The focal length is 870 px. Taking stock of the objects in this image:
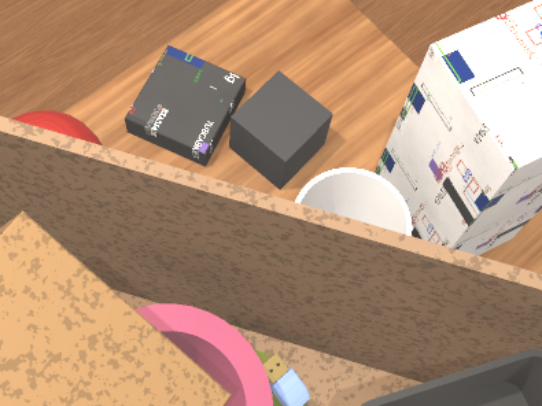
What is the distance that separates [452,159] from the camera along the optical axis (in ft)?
1.514

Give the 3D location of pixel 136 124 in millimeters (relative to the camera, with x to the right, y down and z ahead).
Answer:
(-91, -54, 589)

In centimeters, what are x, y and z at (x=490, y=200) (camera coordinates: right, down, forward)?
(11.2, -0.1, 44.4)

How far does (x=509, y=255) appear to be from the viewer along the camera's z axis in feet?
1.951

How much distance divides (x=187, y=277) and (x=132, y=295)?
0.290 ft

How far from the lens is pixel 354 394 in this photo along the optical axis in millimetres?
551

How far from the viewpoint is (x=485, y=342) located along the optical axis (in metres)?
0.441

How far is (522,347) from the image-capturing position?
43.2 cm

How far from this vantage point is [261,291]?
472 mm

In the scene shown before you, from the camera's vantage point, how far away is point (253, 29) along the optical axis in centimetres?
64.8

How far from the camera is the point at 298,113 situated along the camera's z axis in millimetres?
570

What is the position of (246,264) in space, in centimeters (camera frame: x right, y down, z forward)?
(-1.2, 3.0, 43.5)

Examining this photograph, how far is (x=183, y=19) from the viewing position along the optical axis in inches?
63.21

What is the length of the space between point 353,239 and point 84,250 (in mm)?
196
